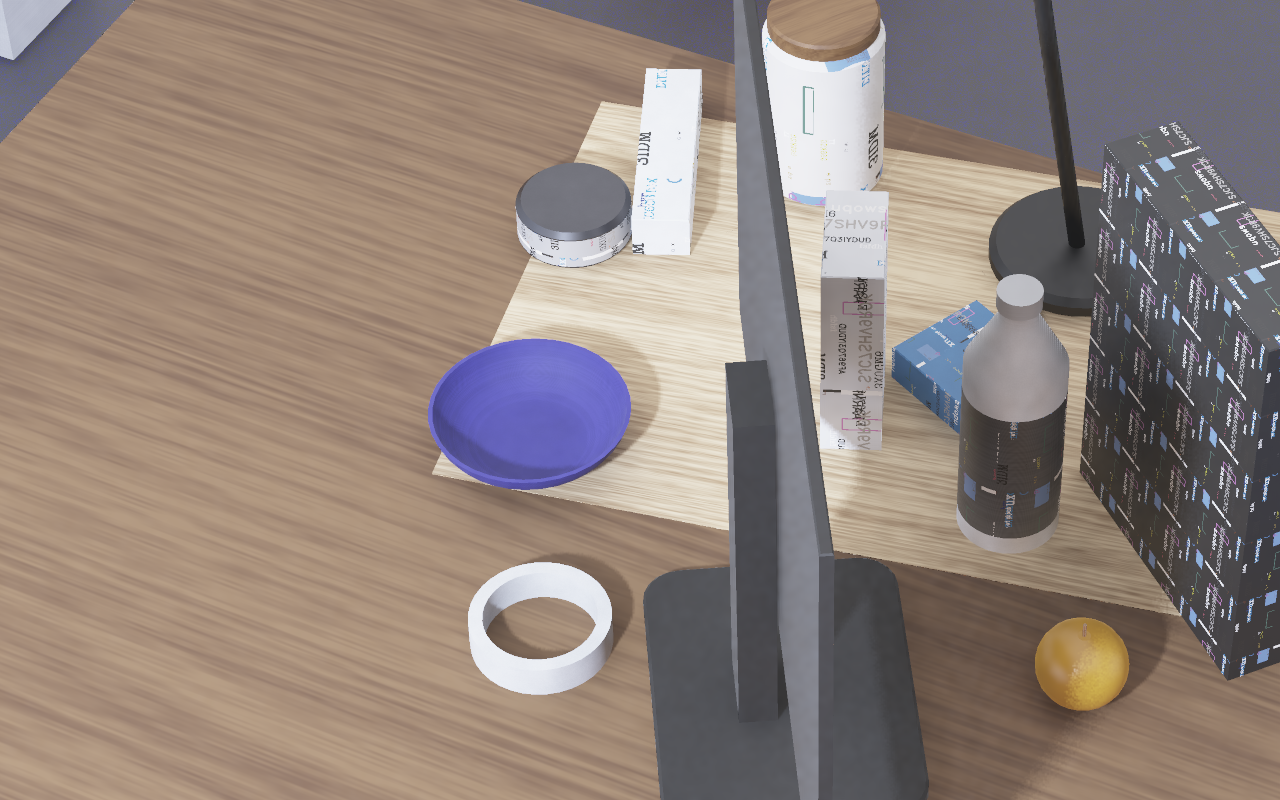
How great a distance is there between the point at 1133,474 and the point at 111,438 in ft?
2.34

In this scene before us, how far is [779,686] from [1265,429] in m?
0.37

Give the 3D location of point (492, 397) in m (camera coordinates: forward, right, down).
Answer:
(2.535, -0.104, -0.002)

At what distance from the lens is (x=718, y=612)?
2384 mm

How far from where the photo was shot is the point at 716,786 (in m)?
2.28

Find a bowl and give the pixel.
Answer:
[529,413]

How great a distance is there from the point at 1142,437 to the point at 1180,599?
4.43 inches

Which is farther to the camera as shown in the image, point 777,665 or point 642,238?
point 642,238

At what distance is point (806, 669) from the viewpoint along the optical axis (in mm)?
2017

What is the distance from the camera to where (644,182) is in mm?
2651

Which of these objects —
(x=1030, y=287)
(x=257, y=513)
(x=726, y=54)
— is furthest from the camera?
(x=726, y=54)

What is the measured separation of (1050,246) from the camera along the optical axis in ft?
8.57

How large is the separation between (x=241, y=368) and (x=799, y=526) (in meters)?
0.70

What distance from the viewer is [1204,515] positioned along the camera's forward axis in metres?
2.29

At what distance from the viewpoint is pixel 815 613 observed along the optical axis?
1.91 metres

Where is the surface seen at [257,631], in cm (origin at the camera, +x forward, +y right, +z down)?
(239.9, -25.4, 15.4)

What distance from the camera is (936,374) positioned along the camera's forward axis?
98.65 inches

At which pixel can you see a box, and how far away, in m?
(1189,390), 2.256 m
